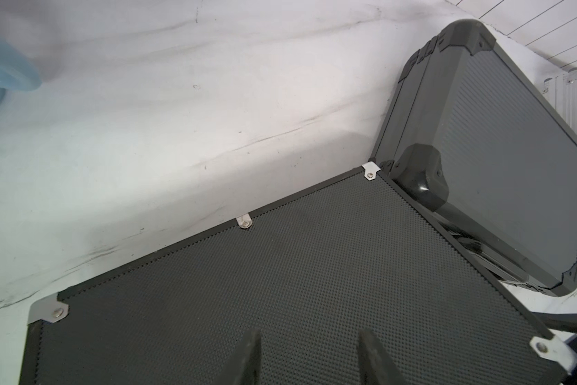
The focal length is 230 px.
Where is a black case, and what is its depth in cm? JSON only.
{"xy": [342, 261], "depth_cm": 17.2}
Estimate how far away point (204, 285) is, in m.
0.160
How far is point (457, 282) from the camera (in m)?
0.165
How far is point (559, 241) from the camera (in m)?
0.308
